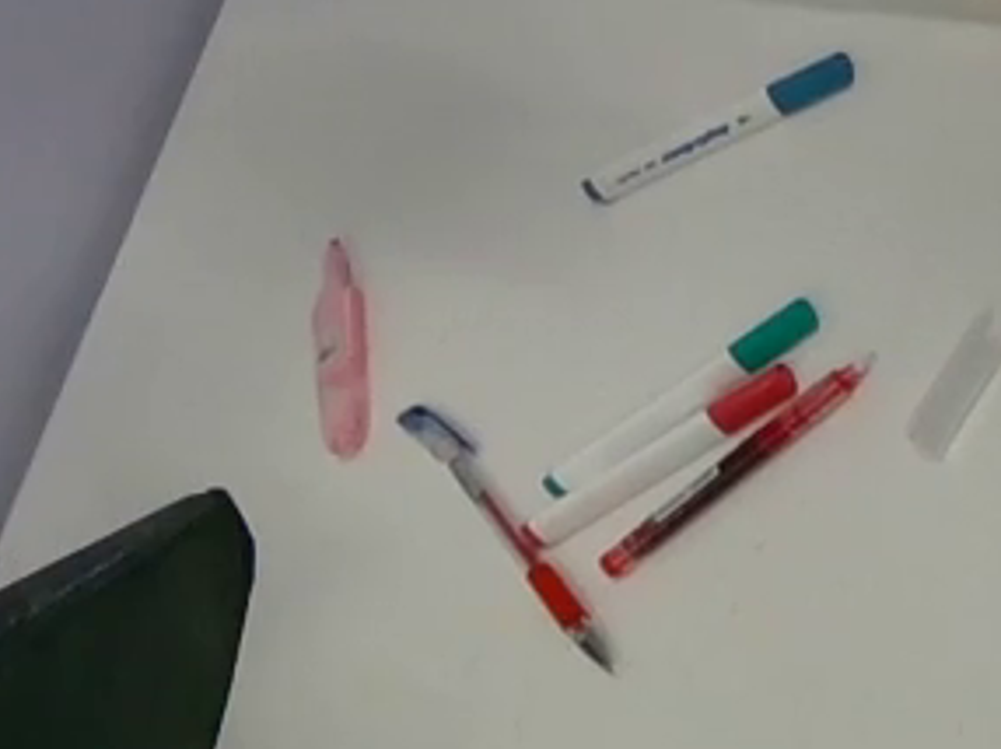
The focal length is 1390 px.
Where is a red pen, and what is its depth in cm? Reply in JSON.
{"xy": [834, 386], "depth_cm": 44.0}
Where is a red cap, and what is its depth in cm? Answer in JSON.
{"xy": [764, 393], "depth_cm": 45.7}
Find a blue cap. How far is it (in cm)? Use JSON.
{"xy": [803, 89], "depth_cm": 49.0}
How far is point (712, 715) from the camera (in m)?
0.435
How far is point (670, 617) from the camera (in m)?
0.459
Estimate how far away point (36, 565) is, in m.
0.767
